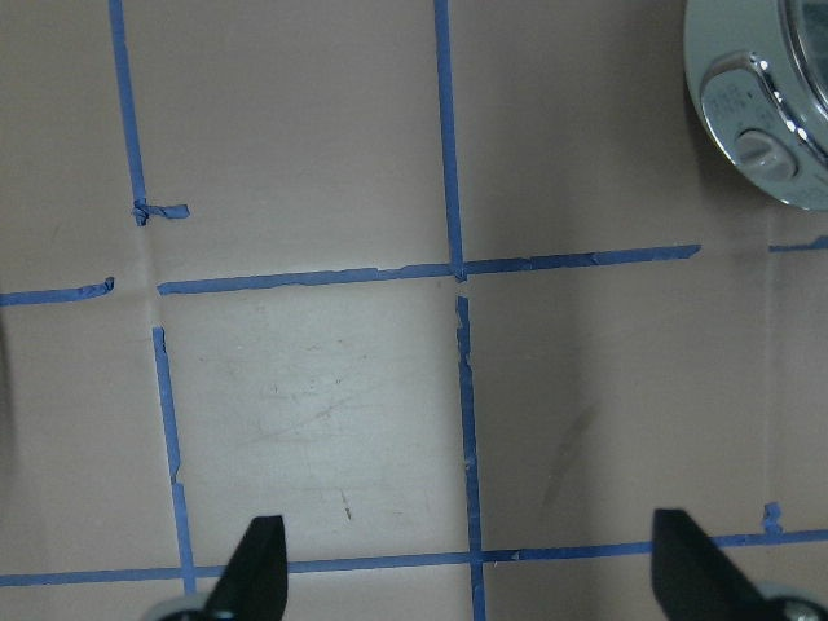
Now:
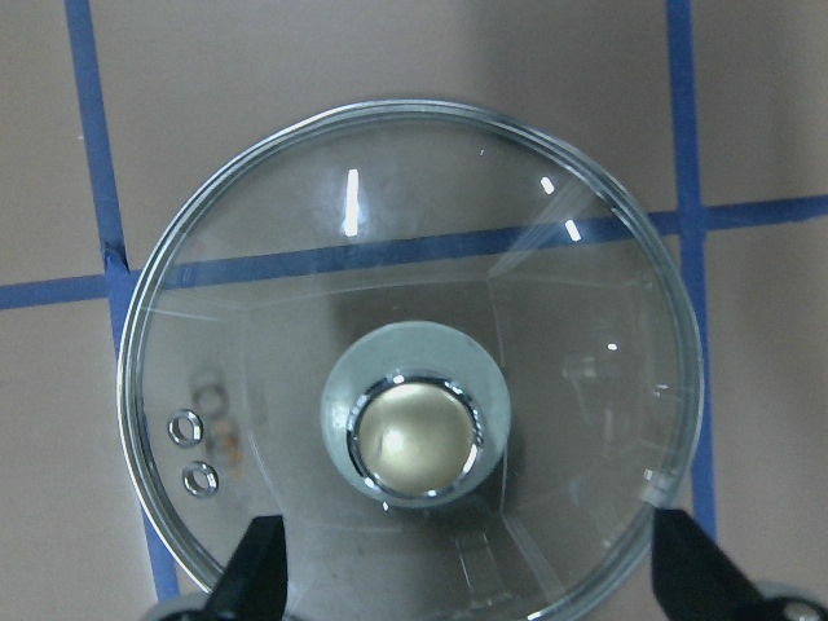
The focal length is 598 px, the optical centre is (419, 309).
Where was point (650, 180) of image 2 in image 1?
out of view
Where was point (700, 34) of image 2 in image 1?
out of view
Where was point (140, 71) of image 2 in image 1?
out of view
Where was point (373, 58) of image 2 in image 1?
out of view
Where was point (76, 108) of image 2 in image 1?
out of view
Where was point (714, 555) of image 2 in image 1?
on the gripper
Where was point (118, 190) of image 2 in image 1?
out of view
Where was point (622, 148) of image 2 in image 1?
out of view
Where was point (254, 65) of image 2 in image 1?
out of view
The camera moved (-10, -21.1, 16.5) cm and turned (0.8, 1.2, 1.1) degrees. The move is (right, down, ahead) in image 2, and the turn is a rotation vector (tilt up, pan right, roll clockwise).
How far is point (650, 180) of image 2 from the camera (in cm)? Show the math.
Same point in image 1: out of view, so can't triangulate
Depth ≈ 26.3 cm
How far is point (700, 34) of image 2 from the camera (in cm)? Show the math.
Same point in image 1: out of view, so can't triangulate
Depth ≈ 25.7 cm
